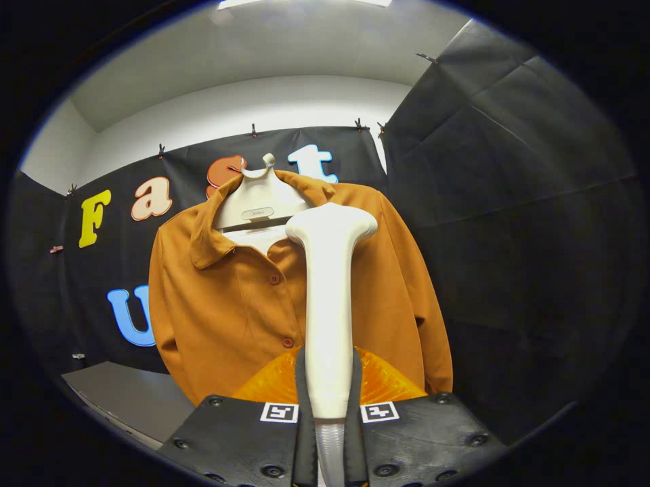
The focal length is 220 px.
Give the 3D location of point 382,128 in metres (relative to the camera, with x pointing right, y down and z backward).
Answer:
(0.339, -0.807, -1.141)

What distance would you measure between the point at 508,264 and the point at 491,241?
0.094 m

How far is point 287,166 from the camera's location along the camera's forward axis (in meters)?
0.981

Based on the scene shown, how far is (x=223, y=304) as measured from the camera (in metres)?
0.277

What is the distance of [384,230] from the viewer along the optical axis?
0.332 metres

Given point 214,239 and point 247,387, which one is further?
point 214,239

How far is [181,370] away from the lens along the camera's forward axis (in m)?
0.229

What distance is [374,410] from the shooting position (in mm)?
57

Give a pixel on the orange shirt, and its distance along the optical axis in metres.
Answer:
[231,304], 0.279 metres

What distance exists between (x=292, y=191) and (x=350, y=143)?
966mm

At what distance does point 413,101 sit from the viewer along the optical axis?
28.58 inches

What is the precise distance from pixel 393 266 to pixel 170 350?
38.0cm

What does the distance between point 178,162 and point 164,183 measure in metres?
0.145

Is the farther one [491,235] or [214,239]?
[491,235]

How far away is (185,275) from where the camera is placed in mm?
283

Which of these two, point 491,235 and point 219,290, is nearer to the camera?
point 219,290

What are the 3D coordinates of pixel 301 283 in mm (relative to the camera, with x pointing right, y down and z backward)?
(-32, 62, -296)

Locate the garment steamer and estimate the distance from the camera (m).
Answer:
(328, 304), 0.130 m

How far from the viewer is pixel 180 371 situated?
22.8 centimetres

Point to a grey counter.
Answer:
(122, 393)

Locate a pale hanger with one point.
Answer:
[258, 203]
